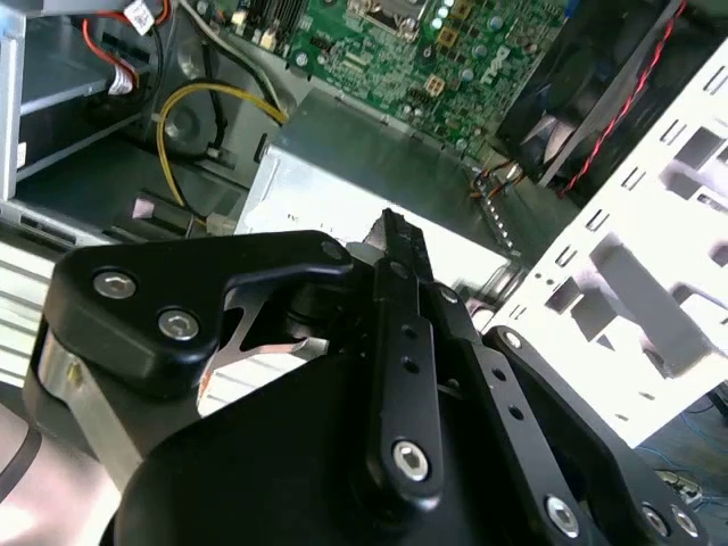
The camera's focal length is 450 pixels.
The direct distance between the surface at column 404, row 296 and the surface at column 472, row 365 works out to 0.025 meters.
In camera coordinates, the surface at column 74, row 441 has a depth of 0.085 meters.
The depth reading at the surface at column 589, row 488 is 0.089 meters.
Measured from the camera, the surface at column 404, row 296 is 0.111 meters away.
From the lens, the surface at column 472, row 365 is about 0.094 meters away.
